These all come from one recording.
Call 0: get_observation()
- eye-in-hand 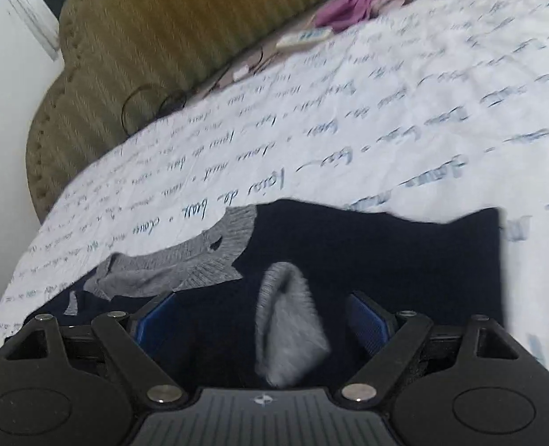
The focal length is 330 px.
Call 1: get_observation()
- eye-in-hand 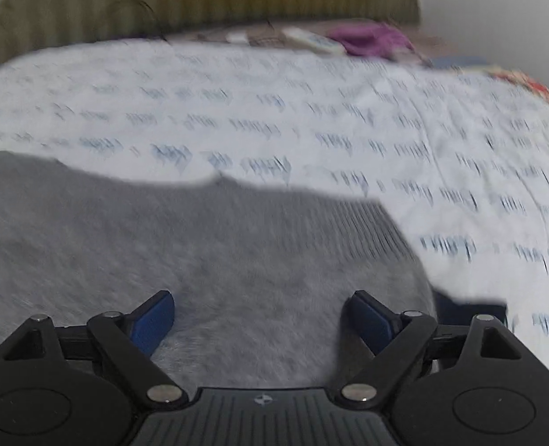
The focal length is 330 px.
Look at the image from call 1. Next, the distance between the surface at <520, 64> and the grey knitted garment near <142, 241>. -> 192.9 centimetres.
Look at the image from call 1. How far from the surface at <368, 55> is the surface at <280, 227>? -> 70.1 centimetres.
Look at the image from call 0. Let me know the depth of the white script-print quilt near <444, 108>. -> 23.4 centimetres.
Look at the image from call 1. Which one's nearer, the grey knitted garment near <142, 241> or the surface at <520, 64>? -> The grey knitted garment near <142, 241>.
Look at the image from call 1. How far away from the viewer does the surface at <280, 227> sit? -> 17.6 centimetres.
